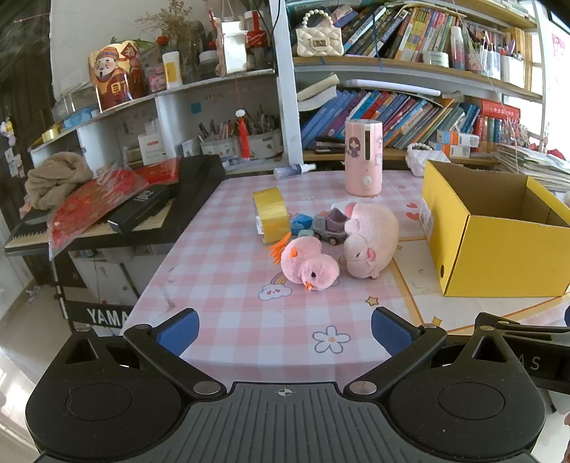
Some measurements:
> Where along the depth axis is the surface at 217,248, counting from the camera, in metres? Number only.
0.449
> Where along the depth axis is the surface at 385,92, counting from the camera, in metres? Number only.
0.681
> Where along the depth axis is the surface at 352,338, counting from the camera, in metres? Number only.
0.272
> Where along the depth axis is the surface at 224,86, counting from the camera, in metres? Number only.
0.882
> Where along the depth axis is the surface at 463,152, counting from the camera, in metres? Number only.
0.699
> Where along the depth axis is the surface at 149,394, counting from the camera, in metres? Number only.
0.052
